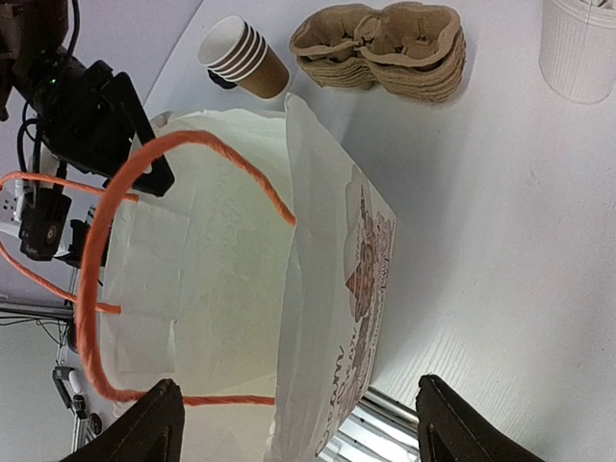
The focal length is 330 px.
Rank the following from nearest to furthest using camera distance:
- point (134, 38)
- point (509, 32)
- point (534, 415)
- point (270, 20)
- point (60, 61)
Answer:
1. point (60, 61)
2. point (534, 415)
3. point (509, 32)
4. point (270, 20)
5. point (134, 38)

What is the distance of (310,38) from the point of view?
38.5 centimetres

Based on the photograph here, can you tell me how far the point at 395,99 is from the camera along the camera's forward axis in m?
0.404

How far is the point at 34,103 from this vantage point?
0.611ft

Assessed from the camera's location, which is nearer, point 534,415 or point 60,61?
point 60,61

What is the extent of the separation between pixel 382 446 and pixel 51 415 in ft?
3.500

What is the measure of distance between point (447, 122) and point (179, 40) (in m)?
0.752

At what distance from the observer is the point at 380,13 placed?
33.0 centimetres

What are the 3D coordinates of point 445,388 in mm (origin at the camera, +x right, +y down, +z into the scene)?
(41, 45, 81)

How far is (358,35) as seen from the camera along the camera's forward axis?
32.6 cm

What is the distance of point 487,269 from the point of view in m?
0.312

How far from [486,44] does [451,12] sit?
0.114 m

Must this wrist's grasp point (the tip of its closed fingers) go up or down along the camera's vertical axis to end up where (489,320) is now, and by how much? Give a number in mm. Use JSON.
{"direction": "down", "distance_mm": 41}

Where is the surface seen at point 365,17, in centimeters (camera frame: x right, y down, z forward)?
(7.5, -25.0, 32.6)

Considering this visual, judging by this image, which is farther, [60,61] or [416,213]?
[416,213]

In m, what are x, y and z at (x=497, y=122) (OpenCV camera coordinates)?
(0.231, -0.129, 0.330)

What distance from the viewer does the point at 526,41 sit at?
1.041 feet

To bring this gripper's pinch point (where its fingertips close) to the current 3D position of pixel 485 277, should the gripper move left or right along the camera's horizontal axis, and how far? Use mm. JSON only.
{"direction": "right", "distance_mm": 195}

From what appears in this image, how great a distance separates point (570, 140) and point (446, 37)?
0.184 m

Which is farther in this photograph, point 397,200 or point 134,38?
point 134,38

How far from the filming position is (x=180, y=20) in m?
0.739

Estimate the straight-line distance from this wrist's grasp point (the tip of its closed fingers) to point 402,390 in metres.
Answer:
0.293

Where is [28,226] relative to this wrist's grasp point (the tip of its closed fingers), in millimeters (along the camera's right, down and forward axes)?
(-203, -56, 96)

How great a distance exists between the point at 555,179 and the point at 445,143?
0.139 m

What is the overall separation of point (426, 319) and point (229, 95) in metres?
0.508

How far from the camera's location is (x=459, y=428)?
64mm

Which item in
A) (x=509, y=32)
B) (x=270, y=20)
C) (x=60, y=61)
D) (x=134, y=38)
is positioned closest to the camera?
(x=60, y=61)
